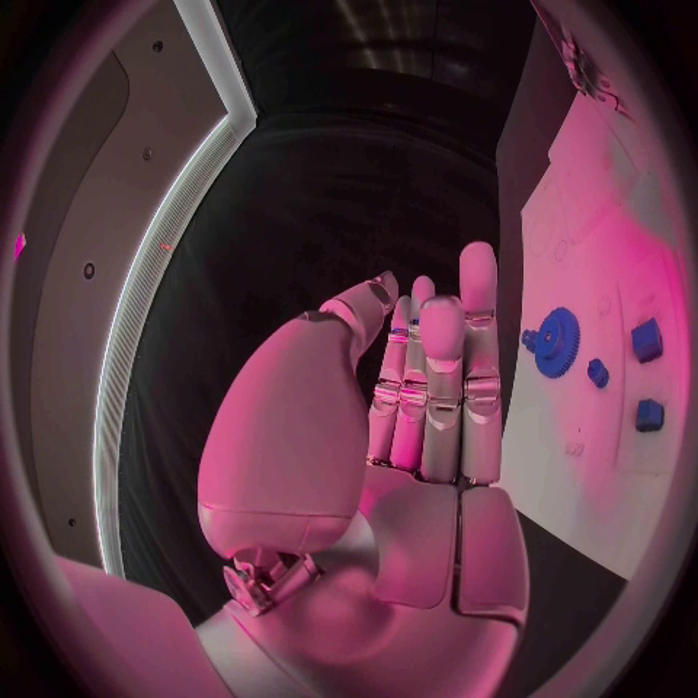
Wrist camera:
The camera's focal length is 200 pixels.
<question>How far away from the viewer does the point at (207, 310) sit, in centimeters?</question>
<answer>79.9 centimeters</answer>
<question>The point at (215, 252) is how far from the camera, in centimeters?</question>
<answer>87.9 centimeters</answer>
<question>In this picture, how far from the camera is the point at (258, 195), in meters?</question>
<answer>0.905 meters</answer>
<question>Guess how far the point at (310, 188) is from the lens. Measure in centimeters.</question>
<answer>82.1 centimeters</answer>
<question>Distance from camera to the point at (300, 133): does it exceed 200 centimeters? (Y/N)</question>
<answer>N</answer>
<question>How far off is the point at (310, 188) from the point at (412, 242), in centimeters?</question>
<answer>54.7 centimeters</answer>
